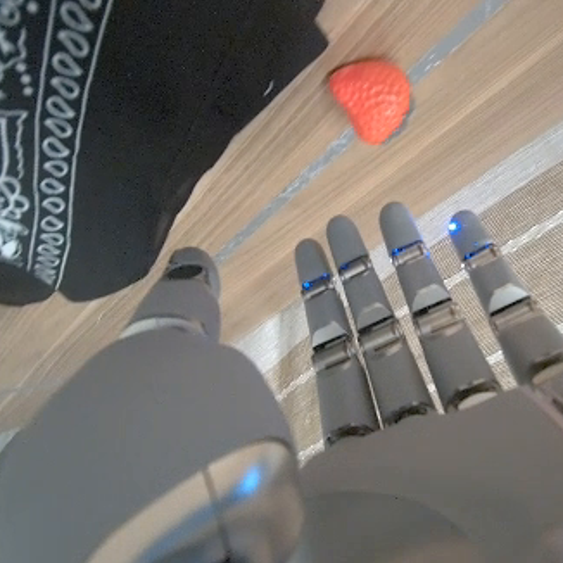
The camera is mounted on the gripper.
Input: Measured side to side, is the small red toy strawberry near (370, 101) larger than 8 centimetres? (yes/no)
Output: no
